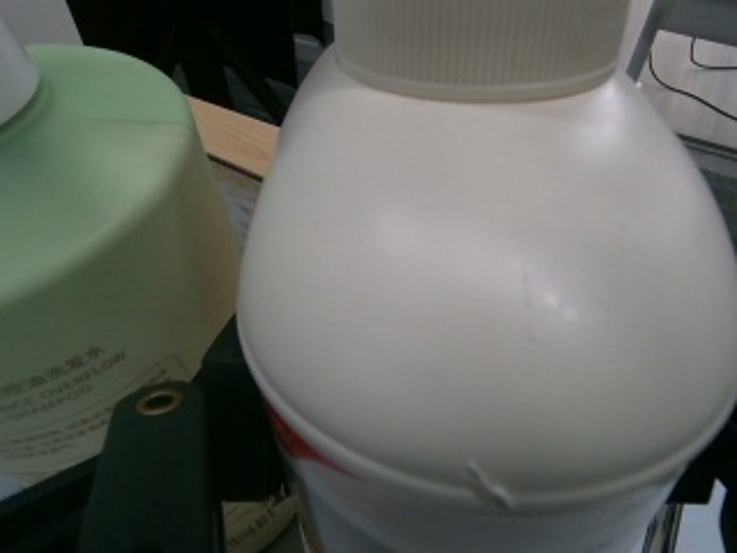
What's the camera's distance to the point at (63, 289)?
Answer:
Approx. 80 millimetres
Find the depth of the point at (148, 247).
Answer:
Approx. 89 millimetres
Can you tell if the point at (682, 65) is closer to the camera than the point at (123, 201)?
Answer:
No
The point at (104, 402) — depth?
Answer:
Approx. 98 millimetres
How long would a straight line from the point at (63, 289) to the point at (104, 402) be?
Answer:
Approx. 29 millimetres
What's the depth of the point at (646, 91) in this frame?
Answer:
Approx. 1537 millimetres
